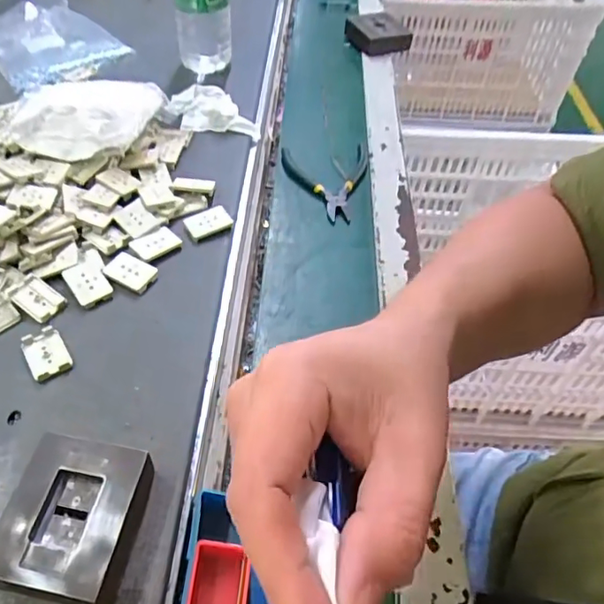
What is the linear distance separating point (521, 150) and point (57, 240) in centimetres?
75.9

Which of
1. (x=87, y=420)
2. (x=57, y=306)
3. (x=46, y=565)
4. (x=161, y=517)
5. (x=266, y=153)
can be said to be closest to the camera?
(x=46, y=565)

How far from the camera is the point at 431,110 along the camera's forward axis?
1.49 meters

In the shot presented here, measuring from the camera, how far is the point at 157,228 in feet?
1.47

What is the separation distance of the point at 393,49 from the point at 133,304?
1.904 ft

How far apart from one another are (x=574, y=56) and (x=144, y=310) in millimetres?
1491

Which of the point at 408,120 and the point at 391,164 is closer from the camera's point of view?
the point at 391,164

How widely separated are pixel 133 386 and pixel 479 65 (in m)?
1.40

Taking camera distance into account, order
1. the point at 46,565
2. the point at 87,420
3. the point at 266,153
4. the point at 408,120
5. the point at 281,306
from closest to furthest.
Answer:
the point at 46,565, the point at 87,420, the point at 281,306, the point at 266,153, the point at 408,120

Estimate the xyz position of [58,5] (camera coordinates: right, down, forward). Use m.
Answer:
(-0.333, -0.401, 0.704)

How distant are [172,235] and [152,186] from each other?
71 mm

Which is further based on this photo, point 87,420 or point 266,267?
point 266,267

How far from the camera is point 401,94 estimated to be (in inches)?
57.60

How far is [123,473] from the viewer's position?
0.29m

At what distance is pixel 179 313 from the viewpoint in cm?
40.3

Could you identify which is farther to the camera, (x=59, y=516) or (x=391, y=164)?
(x=391, y=164)

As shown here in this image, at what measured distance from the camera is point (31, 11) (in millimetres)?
696

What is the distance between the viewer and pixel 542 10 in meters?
1.41

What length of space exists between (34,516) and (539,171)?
924mm

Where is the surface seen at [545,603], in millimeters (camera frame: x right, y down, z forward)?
(131, 166, 317)

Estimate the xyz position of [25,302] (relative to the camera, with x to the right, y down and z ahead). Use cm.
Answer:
(-21.1, 0.1, 38.9)

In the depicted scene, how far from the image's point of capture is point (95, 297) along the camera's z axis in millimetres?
400

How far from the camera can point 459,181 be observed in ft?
3.13
